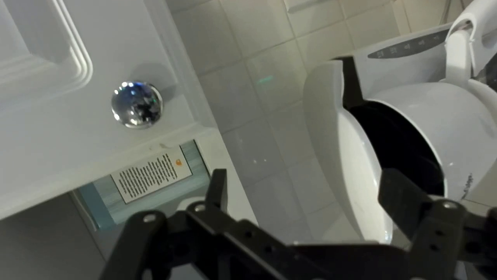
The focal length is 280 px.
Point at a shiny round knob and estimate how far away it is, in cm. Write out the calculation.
Pixel: (137, 104)
Edges: (137, 81), (137, 128)
Size in the image = 128 - 81 = 47 px
Real size ~ 3.0 cm
Distance = focal length * real size / size in the image = 280 * 3.0 / 47 = 17.9 cm
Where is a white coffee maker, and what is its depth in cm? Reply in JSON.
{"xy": [431, 105], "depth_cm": 26.1}
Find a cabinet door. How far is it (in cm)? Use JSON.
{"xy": [77, 128], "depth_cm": 18.7}
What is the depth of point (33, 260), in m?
0.328
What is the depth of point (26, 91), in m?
0.179
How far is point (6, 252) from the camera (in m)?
0.304
